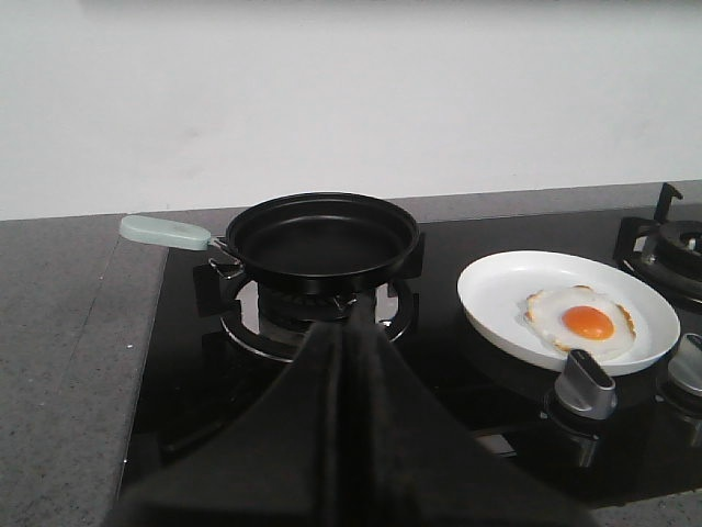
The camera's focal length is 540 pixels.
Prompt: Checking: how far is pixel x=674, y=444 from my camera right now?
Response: 36.7cm

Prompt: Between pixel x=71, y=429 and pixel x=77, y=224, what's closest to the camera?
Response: Pixel x=71, y=429

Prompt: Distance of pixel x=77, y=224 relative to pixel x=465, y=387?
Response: 51.4cm

